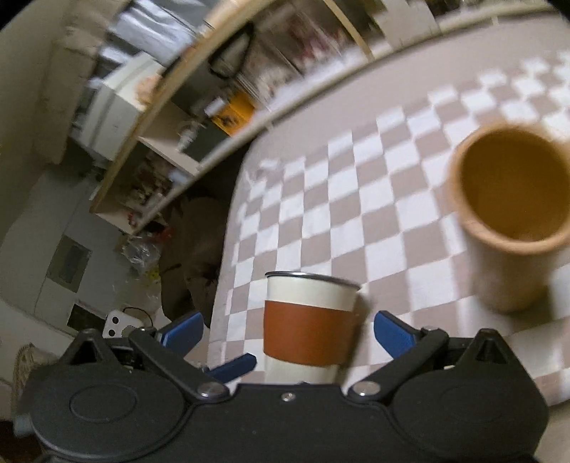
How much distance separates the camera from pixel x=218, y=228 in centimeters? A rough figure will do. The depth is 70 cm.
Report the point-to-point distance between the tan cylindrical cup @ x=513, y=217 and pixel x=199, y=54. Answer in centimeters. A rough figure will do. I get 70 cm.
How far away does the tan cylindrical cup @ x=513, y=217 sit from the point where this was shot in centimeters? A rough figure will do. It's 13 cm away.
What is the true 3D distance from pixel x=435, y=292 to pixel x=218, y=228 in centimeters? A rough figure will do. Just about 60 cm.
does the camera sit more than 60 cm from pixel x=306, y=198 no
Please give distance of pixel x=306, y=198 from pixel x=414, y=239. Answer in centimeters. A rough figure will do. Approximately 17 cm.
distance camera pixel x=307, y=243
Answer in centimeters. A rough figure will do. I'd say 32 cm.
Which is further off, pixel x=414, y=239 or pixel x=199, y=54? pixel x=199, y=54
